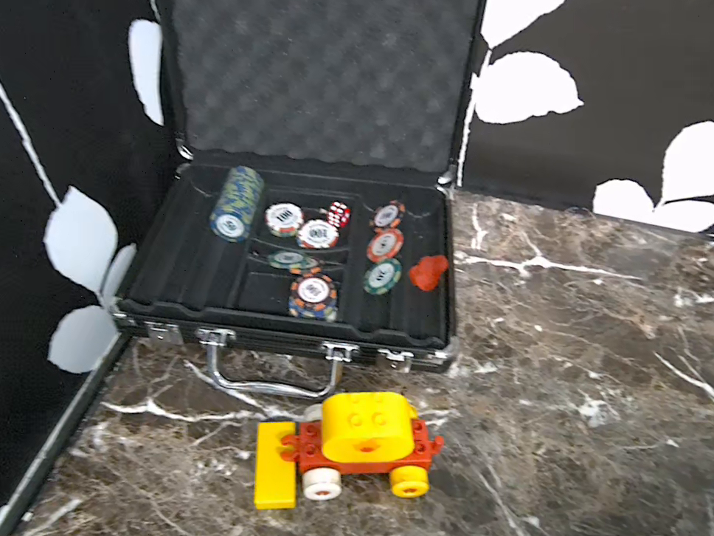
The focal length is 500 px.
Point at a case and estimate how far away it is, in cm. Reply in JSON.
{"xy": [321, 18], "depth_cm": 45.6}
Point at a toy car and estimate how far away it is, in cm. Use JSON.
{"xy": [366, 434], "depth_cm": 32.6}
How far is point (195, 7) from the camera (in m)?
0.46
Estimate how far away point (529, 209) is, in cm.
56.6
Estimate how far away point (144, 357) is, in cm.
43.1
